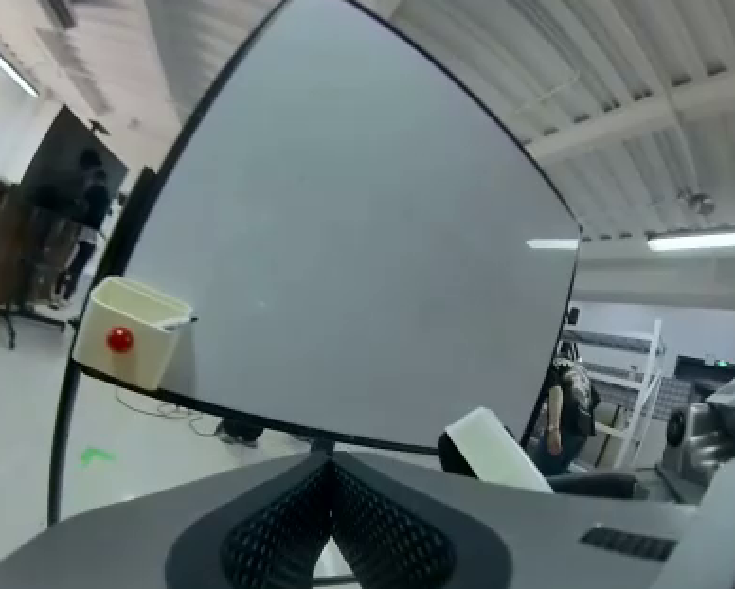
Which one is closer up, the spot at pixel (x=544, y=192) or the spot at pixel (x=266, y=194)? Closer: the spot at pixel (x=266, y=194)
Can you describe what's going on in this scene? A wide-angle view looks past dark gripper fingers toward a big framed board in a bright room with a ribbed ceiling. A pale holder with a red round piece hangs at the board's lower left, and a light-coloured block is near its lower right. People, shelving and other equipment are visible in the background.
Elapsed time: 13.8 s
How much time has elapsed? 13.8 s
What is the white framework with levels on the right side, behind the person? A shelving rack
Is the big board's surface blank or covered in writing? Blank
